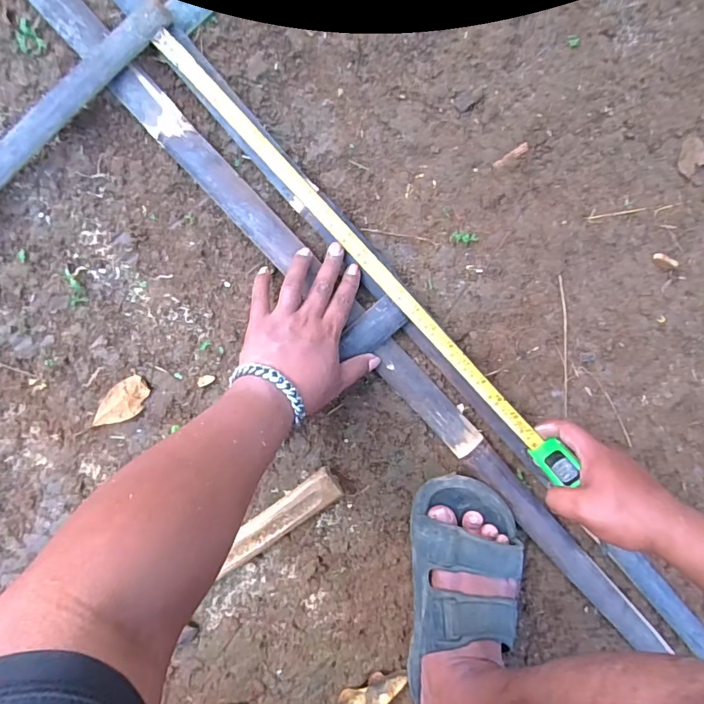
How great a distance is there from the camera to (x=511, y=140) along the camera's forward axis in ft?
1.59

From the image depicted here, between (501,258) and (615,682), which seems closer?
(615,682)

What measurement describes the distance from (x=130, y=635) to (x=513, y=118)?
0.53m

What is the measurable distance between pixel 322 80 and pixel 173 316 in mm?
287

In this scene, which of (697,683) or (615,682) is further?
(615,682)

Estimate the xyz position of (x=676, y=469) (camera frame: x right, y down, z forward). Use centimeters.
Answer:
(38.0, 13.8, 54.5)

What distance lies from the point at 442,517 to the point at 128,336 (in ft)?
1.27

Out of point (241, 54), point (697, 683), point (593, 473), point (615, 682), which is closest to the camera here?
point (697, 683)

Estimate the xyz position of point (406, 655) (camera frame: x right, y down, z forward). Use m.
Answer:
(0.065, 0.358, 0.548)

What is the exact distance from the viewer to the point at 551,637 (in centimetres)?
56.2

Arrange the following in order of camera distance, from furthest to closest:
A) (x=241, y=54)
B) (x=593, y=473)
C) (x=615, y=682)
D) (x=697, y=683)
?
(x=241, y=54) → (x=593, y=473) → (x=615, y=682) → (x=697, y=683)

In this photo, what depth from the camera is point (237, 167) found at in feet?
1.57

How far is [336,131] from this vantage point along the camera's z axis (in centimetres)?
48.2

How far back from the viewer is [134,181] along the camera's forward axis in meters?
0.47

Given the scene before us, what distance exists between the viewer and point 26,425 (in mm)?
499

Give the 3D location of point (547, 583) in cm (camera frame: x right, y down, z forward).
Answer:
(23.1, 27.4, 55.1)

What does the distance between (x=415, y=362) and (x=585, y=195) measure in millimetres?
256

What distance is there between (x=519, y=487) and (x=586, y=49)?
47.0cm

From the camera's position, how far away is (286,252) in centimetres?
47.4

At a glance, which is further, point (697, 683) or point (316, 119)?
point (316, 119)

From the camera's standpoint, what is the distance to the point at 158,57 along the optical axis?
1.503 feet

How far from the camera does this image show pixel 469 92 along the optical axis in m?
0.47

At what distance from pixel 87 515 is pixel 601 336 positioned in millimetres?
510
